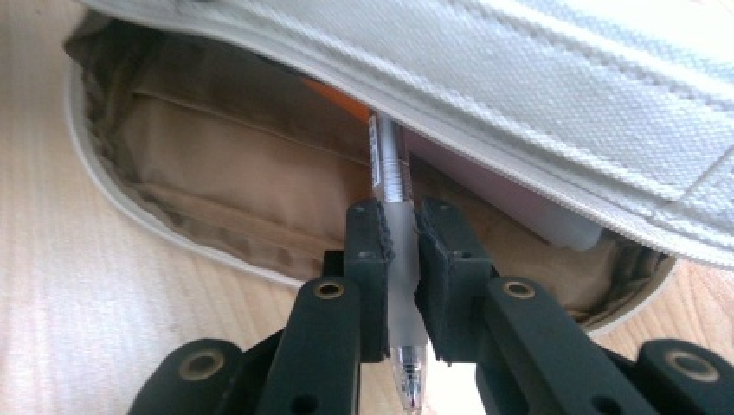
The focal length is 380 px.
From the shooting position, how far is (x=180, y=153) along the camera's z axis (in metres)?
0.139

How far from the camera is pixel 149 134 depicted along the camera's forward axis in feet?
0.457

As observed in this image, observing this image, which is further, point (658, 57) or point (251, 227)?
point (251, 227)

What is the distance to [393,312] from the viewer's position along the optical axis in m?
0.087

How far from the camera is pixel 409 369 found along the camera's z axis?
0.083m

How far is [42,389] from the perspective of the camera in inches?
4.68

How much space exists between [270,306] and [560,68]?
0.364 feet

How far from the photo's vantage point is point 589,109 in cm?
6.9

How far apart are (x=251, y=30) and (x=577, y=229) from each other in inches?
4.51

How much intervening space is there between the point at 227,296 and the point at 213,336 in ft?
0.045

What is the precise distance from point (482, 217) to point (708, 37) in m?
0.081

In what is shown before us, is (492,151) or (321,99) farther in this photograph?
(321,99)

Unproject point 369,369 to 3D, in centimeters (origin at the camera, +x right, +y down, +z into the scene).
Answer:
(0.1, 5.5, 12.6)

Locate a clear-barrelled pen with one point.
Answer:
(392, 185)

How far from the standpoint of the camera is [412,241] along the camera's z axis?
3.60 inches

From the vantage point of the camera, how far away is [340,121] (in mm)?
144

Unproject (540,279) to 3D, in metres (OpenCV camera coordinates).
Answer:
(0.060, 0.025, 0.130)

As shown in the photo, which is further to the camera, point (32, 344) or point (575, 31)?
point (32, 344)
